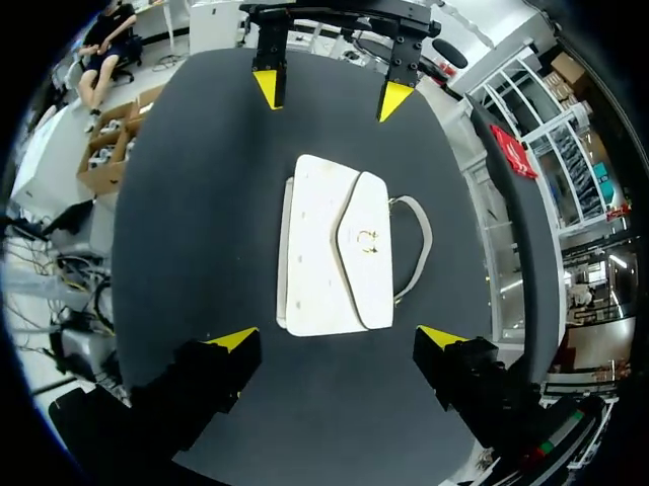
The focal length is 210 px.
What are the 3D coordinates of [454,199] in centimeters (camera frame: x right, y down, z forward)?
(26.4, -11.4, 41.8)

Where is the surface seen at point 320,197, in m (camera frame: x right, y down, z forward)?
(-0.017, -0.059, 0.232)

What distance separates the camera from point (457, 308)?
0.353m

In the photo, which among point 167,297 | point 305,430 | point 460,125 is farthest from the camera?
point 460,125

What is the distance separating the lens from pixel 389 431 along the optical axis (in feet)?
0.822

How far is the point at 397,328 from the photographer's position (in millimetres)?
293

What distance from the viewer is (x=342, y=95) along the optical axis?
363 mm

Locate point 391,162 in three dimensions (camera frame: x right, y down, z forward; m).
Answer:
(0.102, -0.164, 0.363)

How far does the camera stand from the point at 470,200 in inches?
17.60

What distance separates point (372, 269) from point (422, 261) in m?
0.140

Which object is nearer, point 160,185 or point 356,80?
point 160,185

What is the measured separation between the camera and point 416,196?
14.41 inches

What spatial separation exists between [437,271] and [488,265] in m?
1.548

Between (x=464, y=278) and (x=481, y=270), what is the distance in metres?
0.076

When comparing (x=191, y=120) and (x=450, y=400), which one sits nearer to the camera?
(x=450, y=400)

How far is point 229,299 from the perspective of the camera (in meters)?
0.220

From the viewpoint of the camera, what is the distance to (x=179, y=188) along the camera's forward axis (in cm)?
21.8

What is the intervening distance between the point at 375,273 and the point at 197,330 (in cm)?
21.7

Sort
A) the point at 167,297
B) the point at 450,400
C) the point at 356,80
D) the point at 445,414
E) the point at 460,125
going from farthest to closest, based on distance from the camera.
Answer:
1. the point at 460,125
2. the point at 356,80
3. the point at 445,414
4. the point at 167,297
5. the point at 450,400

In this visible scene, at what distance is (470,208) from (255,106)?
0.506m

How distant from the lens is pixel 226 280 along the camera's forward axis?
22.3 centimetres

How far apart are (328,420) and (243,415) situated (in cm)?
11.3

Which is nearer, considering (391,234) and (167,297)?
(167,297)
